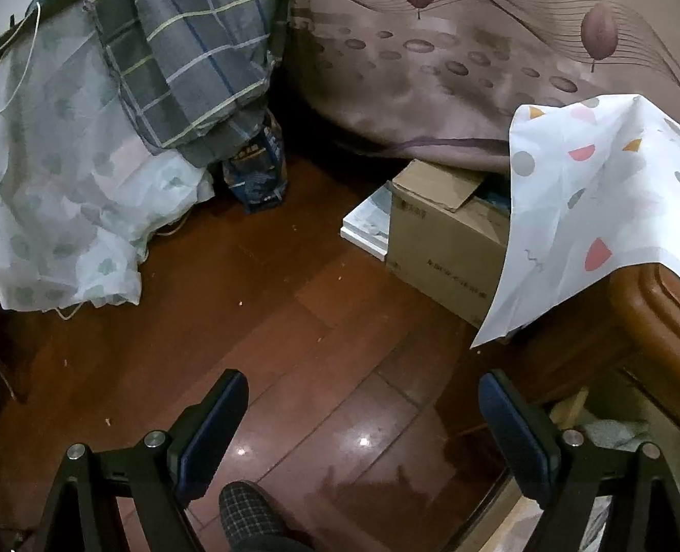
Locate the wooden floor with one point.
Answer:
(283, 307)

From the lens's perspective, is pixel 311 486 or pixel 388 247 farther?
pixel 388 247

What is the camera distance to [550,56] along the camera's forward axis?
280 millimetres

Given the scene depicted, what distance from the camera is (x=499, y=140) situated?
0.441 metres

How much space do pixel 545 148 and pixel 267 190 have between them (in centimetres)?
62.9

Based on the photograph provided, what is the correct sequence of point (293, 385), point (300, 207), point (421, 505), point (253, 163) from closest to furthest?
point (421, 505) → point (293, 385) → point (253, 163) → point (300, 207)

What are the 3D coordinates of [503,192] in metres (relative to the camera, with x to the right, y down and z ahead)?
(0.280, -0.147, 0.479)

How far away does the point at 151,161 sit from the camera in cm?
62.8

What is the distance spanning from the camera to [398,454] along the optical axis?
0.460 m

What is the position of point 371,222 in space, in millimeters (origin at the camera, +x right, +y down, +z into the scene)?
(67, -116, 680)

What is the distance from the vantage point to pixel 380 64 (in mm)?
475

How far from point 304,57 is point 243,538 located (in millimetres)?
880

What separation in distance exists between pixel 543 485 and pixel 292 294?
611 millimetres

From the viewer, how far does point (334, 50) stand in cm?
50.0

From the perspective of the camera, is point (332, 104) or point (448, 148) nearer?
point (448, 148)

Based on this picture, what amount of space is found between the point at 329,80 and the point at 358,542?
0.875 meters

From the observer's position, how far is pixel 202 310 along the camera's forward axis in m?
0.641

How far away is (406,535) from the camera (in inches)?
14.86
